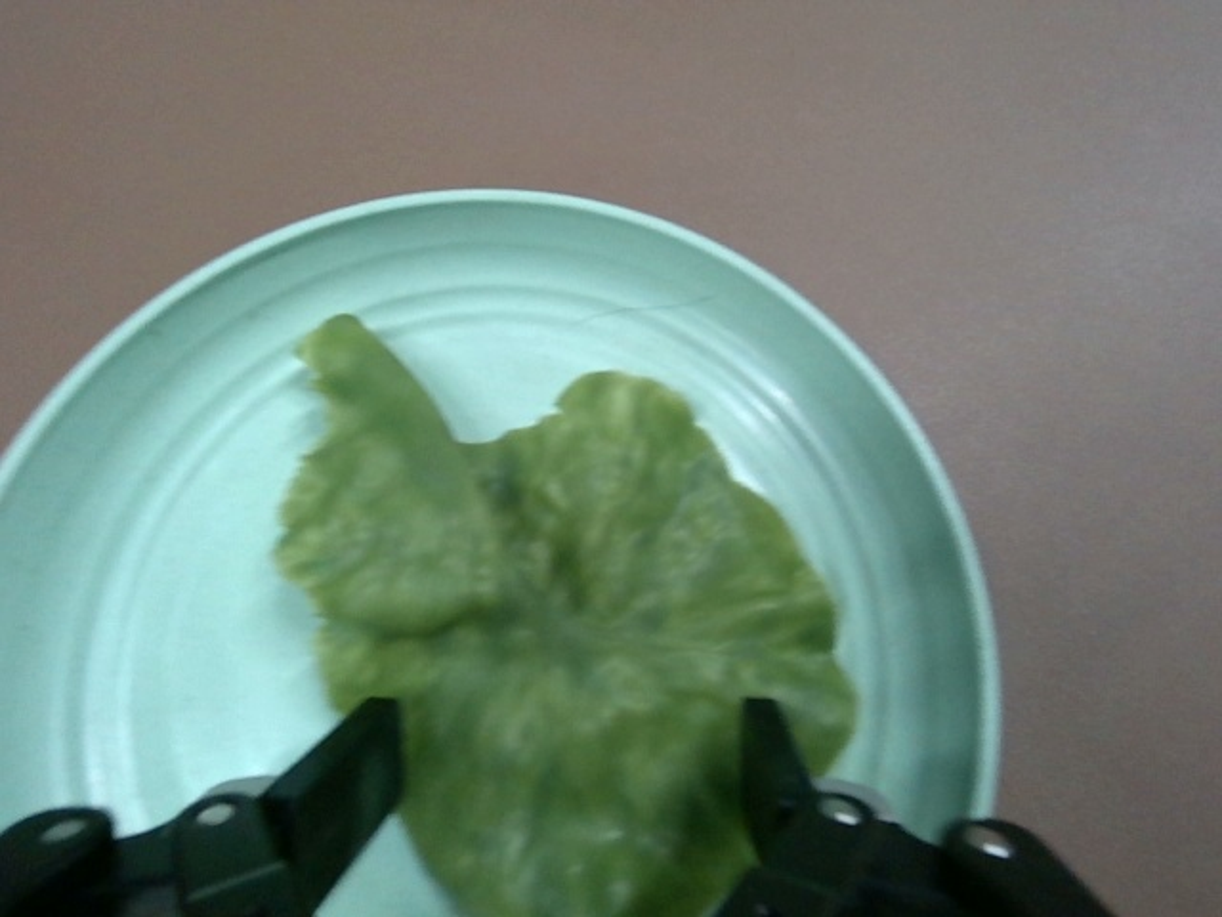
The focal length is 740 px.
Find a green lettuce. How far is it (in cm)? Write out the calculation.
Pixel: (566, 591)
Endpoints: (376, 695), (743, 487)
Size in the image = √((743 − 376)² + (695 − 487)²) = 422 px
Real size ≈ 9.4 cm
Depth = focal length × real size ÷ size in the image = 740 × 9.4 ÷ 422 = 16.5 cm
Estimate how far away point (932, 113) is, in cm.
24.1
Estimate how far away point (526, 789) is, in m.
0.15
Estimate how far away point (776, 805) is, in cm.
12.2
